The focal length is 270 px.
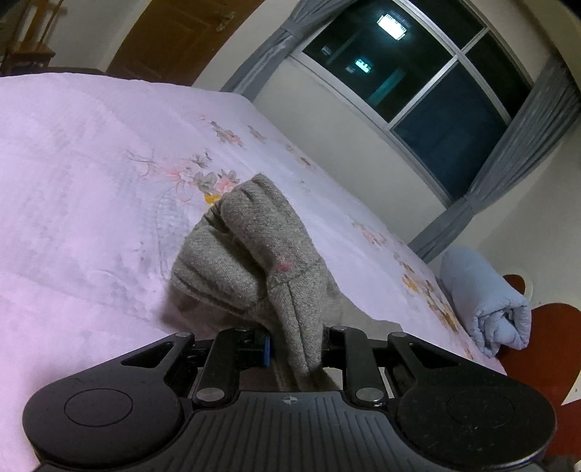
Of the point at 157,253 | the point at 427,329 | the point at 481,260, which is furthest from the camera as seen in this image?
the point at 481,260

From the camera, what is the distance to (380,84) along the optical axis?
4.968 feet

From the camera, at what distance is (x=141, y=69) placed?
1424mm

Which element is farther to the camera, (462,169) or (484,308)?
(462,169)

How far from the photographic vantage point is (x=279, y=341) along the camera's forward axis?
12.2 centimetres

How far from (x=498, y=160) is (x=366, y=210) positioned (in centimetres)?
129.0

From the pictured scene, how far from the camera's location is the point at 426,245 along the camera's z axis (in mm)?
1821

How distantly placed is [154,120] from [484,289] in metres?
1.327

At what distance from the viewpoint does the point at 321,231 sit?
56.2 cm

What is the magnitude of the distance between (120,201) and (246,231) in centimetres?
17.1

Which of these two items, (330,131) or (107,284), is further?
(330,131)

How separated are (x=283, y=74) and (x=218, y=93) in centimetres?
82.2

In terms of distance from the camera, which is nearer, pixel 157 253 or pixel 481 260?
pixel 157 253

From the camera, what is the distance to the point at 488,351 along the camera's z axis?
1059 mm

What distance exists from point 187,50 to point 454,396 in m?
2.072

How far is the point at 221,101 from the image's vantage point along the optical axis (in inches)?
32.70

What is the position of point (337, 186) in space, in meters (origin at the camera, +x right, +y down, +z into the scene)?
(0.206, -0.297, 1.176)

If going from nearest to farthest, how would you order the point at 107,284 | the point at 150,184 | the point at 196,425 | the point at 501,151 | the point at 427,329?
1. the point at 196,425
2. the point at 107,284
3. the point at 150,184
4. the point at 427,329
5. the point at 501,151

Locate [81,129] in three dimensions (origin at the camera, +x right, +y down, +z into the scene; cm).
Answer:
(-25.3, -14.9, 23.2)

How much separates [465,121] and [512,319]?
1.420 meters

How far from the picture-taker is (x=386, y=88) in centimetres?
152.1

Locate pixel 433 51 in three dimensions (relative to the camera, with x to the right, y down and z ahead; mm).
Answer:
(999, -1418, 1322)

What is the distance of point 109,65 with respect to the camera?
54.39 inches
